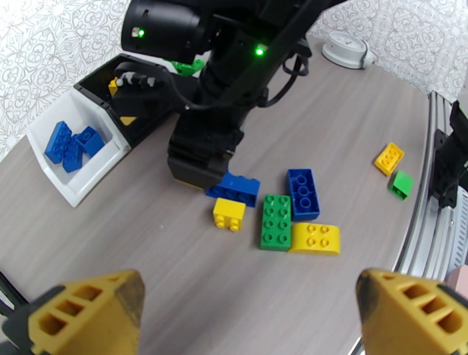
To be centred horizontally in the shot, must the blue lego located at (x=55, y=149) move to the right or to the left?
right

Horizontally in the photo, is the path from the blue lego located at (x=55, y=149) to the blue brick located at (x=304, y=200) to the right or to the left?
right

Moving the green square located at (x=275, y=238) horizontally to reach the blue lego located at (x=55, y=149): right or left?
left

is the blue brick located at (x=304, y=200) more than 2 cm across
yes

